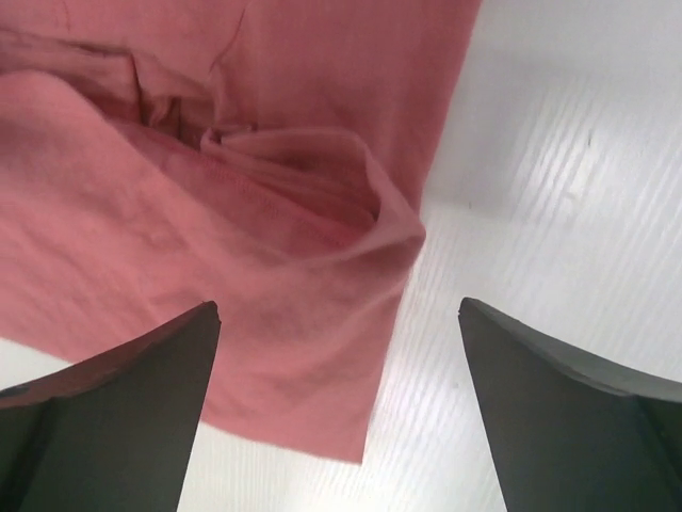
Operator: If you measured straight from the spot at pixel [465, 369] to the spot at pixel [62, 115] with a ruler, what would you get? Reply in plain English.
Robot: They're about 23.7 centimetres apart.
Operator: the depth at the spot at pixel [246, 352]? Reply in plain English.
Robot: It's about 21.4 centimetres away.
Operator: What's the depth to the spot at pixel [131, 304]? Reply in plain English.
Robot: The depth is 23.6 centimetres.
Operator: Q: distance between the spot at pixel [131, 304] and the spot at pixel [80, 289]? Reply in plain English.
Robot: approx 3.7 centimetres
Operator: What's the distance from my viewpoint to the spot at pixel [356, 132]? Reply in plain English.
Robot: I'd estimate 17.8 centimetres.
